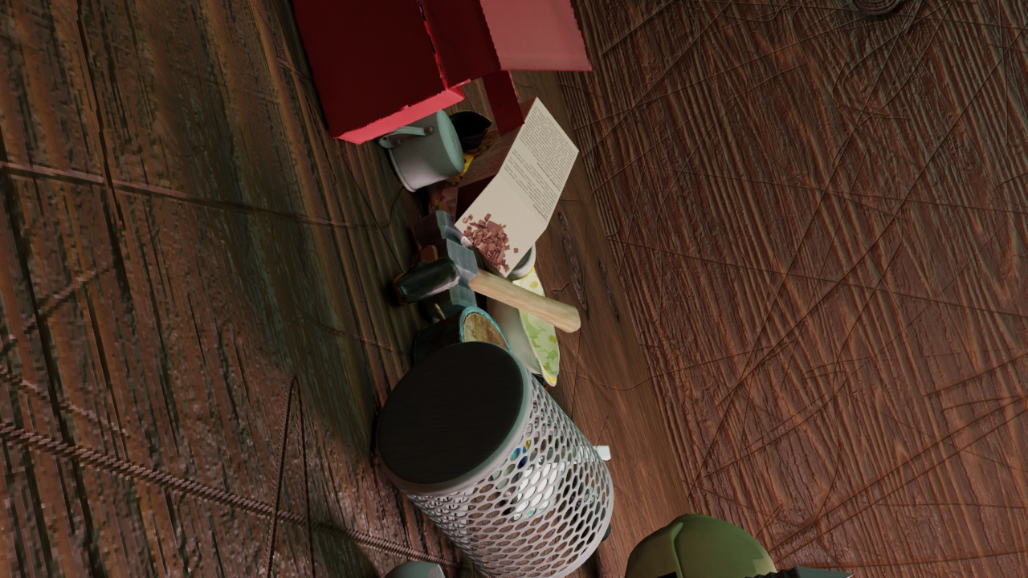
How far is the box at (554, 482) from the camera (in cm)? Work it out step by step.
Endpoints: (503, 483), (612, 483)
True span ≈ 13.9 cm
Apparent span = 612 - 503 = 109 px
Focal length ≈ 740 px
Distance from the camera = focal length · true span / apparent span = 740 · 13.9 / 109 = 94.4 cm
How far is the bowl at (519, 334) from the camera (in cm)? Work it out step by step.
Endpoints: (500, 303), (552, 387)
True span ≈ 14.5 cm
Apparent span = √((552 - 500)² + (387 - 303)²) = 99 px
Distance from the camera = focal length · true span / apparent span = 740 · 14.5 / 99 = 108.4 cm
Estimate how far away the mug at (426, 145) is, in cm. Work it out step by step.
Endpoints: (392, 167), (459, 138)
True span ≈ 8.5 cm
Apparent span = √((459 - 392)² + (167 - 138)²) = 73 px
Distance from the camera = focal length · true span / apparent span = 740 · 8.5 / 73 = 86.2 cm
